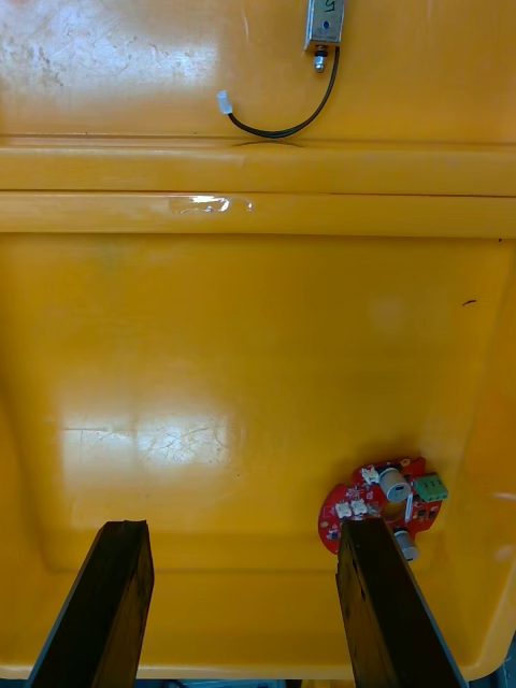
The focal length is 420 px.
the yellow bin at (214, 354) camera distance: 10 inches
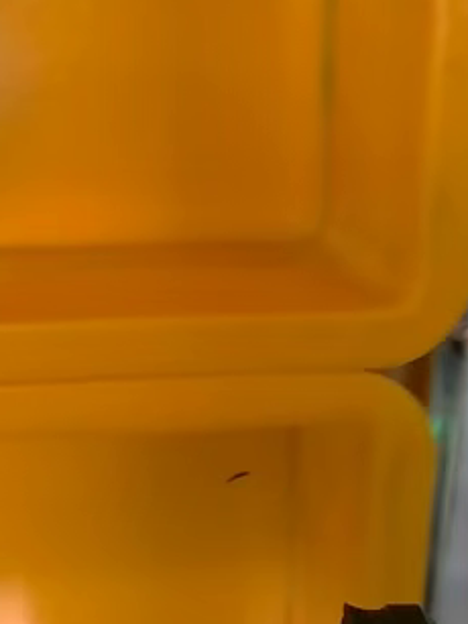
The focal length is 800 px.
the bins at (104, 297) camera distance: 8 inches
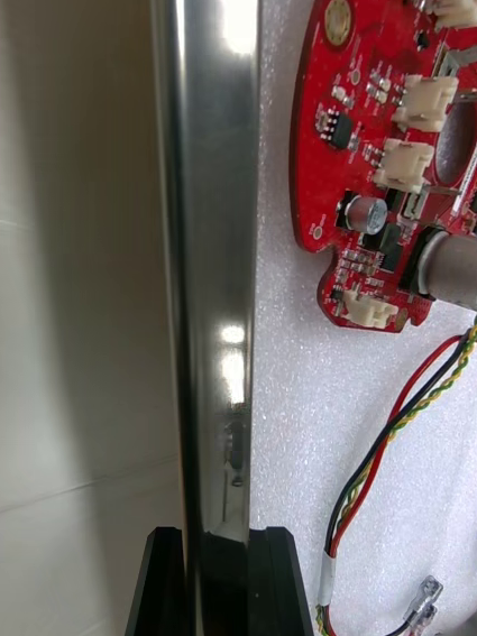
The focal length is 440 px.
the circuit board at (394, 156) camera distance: 6 inches
